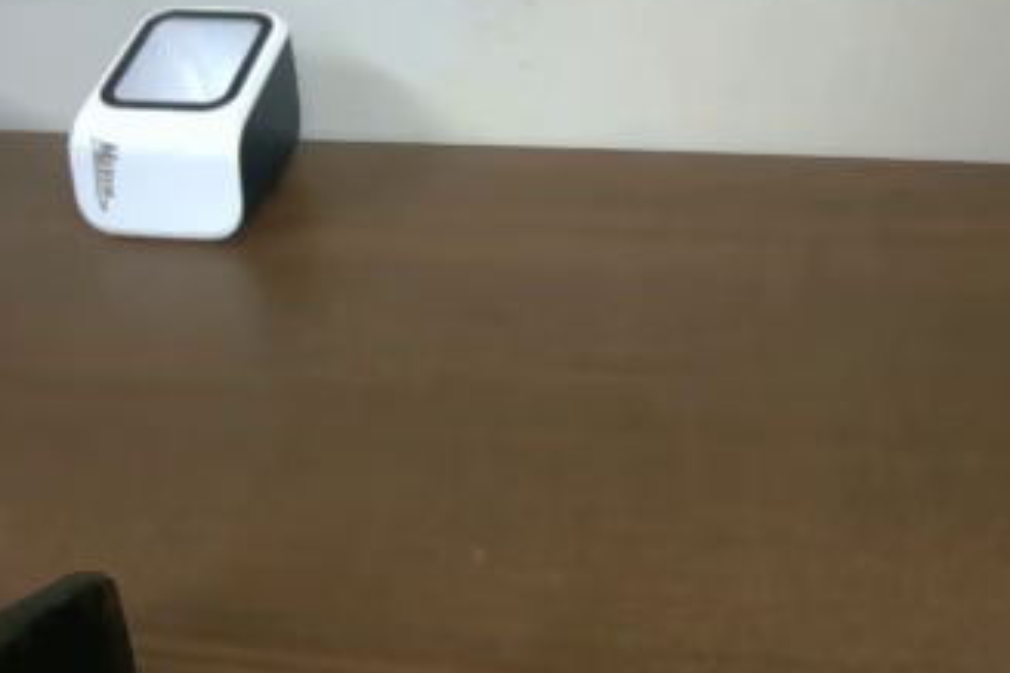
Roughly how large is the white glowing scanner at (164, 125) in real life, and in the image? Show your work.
Real size ≈ 11.7 cm
Edges: (75, 125), (298, 125)
Size in the image = 298 − 75 = 223 px
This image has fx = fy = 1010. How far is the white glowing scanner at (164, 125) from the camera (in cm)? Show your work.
Depth = focal length × real size ÷ size in the image = 1010 × 11.7 ÷ 223 = 53.0 cm
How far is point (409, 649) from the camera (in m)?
0.30
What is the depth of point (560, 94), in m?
0.62
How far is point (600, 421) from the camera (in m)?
0.40
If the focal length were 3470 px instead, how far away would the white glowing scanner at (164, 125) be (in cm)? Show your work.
Depth = focal length × real size ÷ size in the image = 3470 × 11.7 ÷ 223 = 182.1 cm
